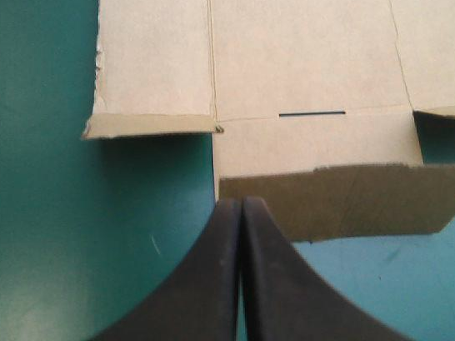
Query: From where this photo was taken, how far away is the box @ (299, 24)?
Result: Around 15.5 inches.
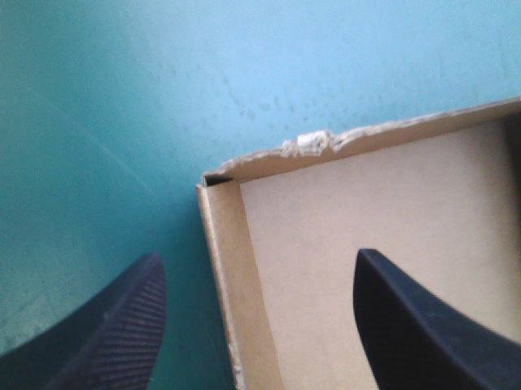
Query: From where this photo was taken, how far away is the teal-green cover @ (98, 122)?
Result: Around 10.1 inches.
